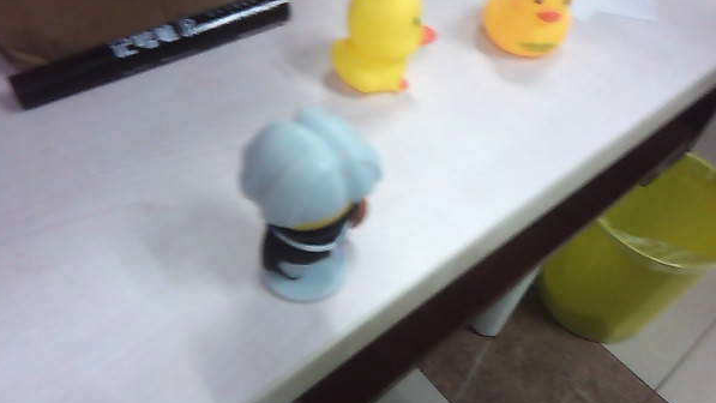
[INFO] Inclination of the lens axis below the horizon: 49 degrees
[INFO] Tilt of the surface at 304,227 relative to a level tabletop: 88 degrees
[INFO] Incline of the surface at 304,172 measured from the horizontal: 39 degrees
